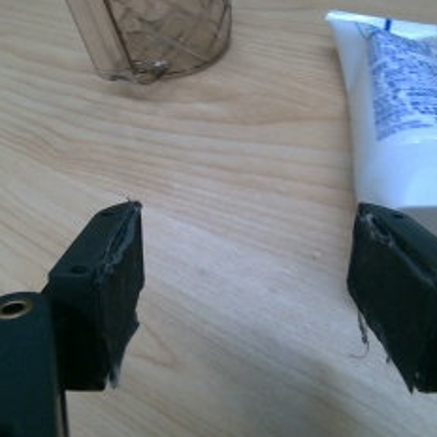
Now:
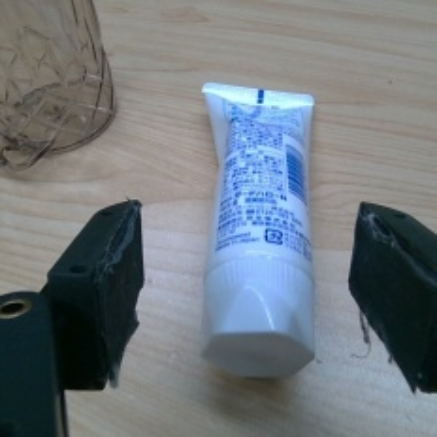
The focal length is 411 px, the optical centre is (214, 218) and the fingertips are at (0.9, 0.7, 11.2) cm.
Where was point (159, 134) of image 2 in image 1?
[277, 63]
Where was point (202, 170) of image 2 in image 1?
[326, 95]
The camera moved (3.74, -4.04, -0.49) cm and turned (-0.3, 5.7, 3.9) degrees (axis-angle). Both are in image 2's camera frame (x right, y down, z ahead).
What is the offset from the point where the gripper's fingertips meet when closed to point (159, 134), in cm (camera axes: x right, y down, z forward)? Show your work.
Match in image 1: (277, 63)
Lens distortion: small
Without the rotation = (277, 63) rotated by (0.3, -5.7, -3.9) degrees = (225, 59)
Disparity in y = 59 - 134 = -75 px
Pixels from centre = 59 - 218 = -159 px
Depth = (focal length × move down - pixels from centre × move ahead) / disparity = (411 × (-4.04) - (-159) × (-0.49)) / (-75) = (-1660.44 - 77.91) / (-75) = -1738.35 / (-75) = 23.2 cm
Right of the camera = (x - centre x) × depth / focal length = (159 - 214) × 23.2 / 411 = -3.1 cm
Down from the camera = (y - centre y) × depth / focal length = (134 - 218) × 23.2 / 411 = -4.7 cm
From the fingertips = (right, down, depth) - fingertips = (-3.1, -4.7, 23.2) - (0.9, 0.7, 11.2) = (-4.0, -5.4, 12.0) cm
If I closed now, would that point be between the fingertips? no
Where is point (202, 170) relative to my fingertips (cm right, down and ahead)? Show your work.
Match in image 1: (326, 95)
Lens distortion: small
Without the rotation = (326, 95) rotated by (0.3, -5.7, -3.9) degrees = (275, 89)
Disparity in y = 89 - 170 = -81 px
Pixels from centre = 89 - 218 = -129 px
Depth = (focal length × move down - pixels from centre × move ahead) / disparity = (411 × (-4.04) - (-129) × (-0.49)) / (-81) = (-1660.44 - 63.21) / (-81) = -1723.65 / (-81) = 21.3 cm
Right of the camera = (x - centre x) × depth / focal length = (202 - 214) × 21.3 / 411 = -0.6 cm
Down from the camera = (y - centre y) × depth / focal length = (170 - 218) × 21.3 / 411 = -2.5 cm
From the fingertips = (right, down, depth) - fingertips = (-0.6, -2.5, 21.3) - (0.9, 0.7, 11.2) = (-1.5, -3.2, 10.1) cm
If I closed now, would that point be between the fingertips? no
